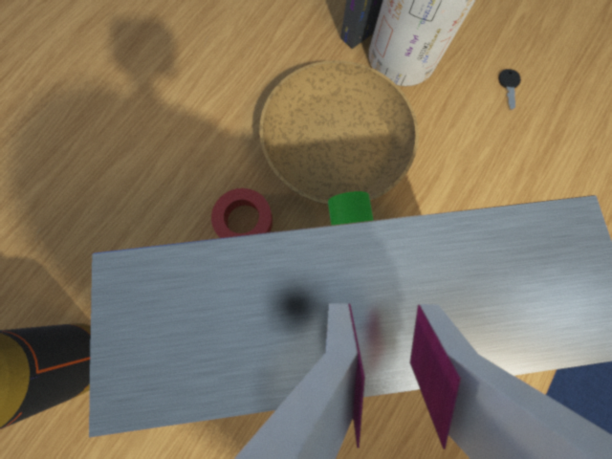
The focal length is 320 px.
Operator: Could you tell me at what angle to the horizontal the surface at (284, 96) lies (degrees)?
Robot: 64
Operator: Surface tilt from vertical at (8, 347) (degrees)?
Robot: 0
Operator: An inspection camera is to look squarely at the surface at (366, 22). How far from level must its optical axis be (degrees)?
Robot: 0
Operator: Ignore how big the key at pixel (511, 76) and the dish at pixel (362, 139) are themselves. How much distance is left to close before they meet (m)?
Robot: 0.121
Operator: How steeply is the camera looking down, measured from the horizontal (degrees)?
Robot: 77
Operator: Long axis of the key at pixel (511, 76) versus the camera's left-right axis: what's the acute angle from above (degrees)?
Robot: 84
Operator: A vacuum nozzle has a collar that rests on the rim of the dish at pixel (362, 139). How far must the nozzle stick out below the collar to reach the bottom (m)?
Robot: 0.028
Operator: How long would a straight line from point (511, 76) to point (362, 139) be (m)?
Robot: 0.183
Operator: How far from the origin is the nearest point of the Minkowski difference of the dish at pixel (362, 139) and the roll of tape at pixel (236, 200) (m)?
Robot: 0.022
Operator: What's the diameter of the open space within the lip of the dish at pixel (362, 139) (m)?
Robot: 0.142
